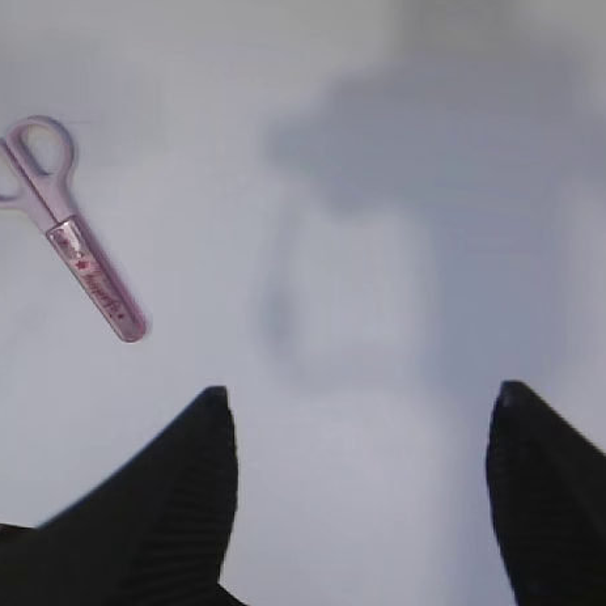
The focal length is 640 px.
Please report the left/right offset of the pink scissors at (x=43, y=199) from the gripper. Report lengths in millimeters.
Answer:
153 millimeters left
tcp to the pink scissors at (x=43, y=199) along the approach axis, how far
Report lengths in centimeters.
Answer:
21.2 centimeters
